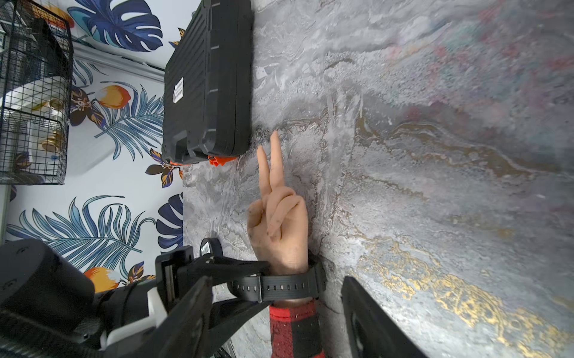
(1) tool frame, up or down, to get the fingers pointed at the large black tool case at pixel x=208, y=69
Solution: up
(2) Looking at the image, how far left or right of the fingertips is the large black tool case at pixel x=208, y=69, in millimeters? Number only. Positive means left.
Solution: 118
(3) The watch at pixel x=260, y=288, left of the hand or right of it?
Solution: left
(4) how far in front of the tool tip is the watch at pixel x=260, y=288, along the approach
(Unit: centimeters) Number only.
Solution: 7.4
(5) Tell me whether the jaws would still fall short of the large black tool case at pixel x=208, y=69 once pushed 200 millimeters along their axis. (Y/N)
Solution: Y
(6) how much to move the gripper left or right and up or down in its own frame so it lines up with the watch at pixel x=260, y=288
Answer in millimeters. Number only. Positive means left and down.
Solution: 20, 104
